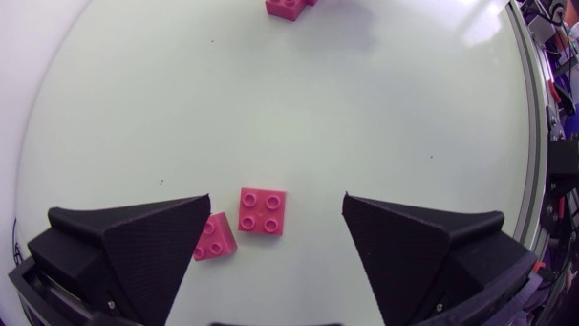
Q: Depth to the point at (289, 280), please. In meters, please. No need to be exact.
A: 0.16 m
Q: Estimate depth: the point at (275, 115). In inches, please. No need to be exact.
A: 7 in
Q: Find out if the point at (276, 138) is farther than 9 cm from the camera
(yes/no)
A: yes
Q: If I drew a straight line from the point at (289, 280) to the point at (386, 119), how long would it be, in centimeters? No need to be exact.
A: 15 cm
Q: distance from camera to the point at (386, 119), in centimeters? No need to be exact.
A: 17 cm
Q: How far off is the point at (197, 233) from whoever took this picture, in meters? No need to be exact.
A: 0.09 m
